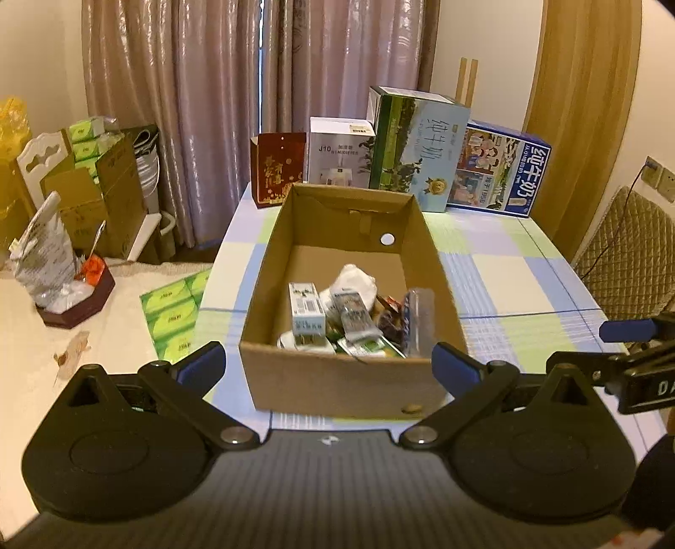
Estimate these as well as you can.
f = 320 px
Which is closest to the camera between the cardboard box at pixel [337, 380] and the curtain at pixel [189, 85]?
Options: the curtain | the cardboard box
the cardboard box
Distance, the curtain at pixel [189, 85] to the cardboard box at pixel [337, 380]?
Options: 61.0 inches | 118.1 inches
61.0 inches
Which of these two is further from the camera: the surface at [321, 131], the surface at [505, 99]?
Options: the surface at [505, 99] | the surface at [321, 131]
the surface at [505, 99]
